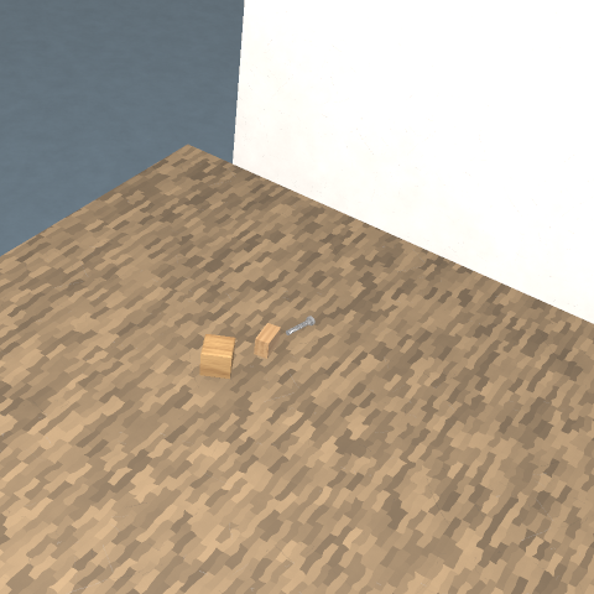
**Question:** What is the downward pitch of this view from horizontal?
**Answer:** ~38 deg

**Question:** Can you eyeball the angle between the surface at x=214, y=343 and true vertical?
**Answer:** ~90 deg

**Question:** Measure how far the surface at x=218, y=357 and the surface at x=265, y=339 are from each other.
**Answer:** ~6.8cm

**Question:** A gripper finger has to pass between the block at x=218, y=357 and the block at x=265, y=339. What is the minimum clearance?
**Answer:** ~2.6cm

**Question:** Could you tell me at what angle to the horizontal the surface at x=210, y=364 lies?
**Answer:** ~90 deg

